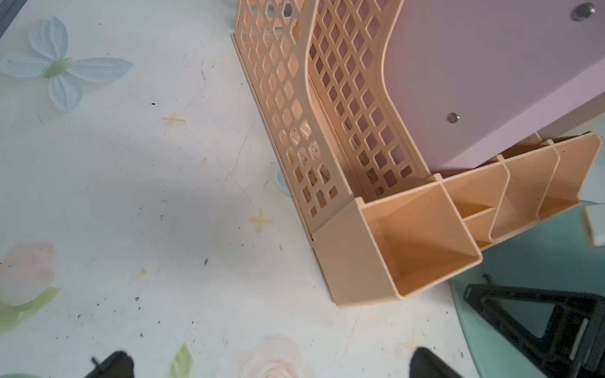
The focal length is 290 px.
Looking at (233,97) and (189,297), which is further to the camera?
(233,97)

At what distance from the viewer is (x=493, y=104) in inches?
8.29

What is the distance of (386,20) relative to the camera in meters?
0.251

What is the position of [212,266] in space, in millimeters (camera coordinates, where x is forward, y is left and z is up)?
(252, 83, -66)

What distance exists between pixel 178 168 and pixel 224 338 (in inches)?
6.09

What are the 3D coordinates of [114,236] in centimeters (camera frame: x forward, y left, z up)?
(23.4, 16.5, -3.9)

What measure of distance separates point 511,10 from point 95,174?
13.19 inches

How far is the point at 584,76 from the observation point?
17.2cm

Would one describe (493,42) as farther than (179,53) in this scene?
No

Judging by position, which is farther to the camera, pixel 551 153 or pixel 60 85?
pixel 551 153

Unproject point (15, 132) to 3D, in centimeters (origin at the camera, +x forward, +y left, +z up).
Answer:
(23.9, 26.8, 5.0)

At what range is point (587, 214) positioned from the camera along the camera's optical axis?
24.0 centimetres

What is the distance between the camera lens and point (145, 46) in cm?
31.8

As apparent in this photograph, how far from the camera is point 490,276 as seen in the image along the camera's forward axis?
35.3 centimetres

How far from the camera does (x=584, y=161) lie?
34.8 centimetres

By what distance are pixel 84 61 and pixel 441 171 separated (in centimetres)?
37.6

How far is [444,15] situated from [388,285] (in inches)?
7.34

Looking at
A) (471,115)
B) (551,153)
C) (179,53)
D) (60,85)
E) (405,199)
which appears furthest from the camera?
(179,53)

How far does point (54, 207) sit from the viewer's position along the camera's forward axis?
226mm

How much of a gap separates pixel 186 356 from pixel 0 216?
0.189 meters

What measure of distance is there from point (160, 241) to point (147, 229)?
1.6 cm

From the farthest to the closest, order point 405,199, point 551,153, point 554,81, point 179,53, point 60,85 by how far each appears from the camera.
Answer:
point 179,53 → point 551,153 → point 60,85 → point 405,199 → point 554,81

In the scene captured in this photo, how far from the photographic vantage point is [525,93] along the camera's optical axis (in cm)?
19.4
